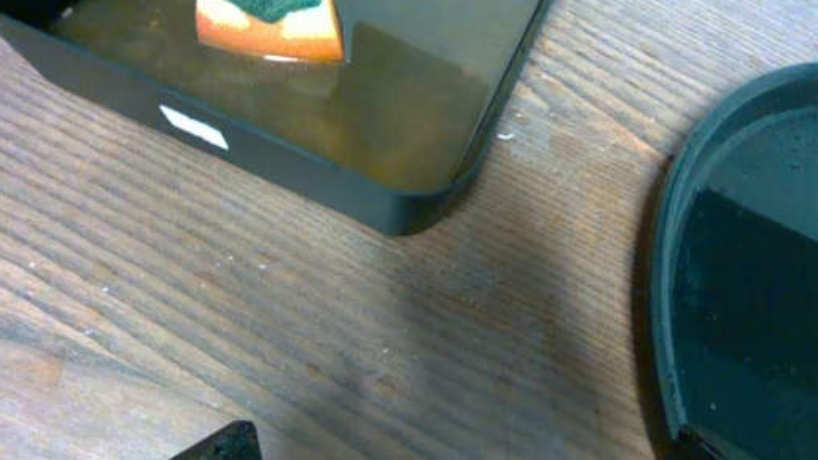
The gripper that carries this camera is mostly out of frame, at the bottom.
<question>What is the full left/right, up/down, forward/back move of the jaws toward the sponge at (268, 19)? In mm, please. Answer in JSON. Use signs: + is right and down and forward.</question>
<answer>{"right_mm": -78, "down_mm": -71, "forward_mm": 155}</answer>
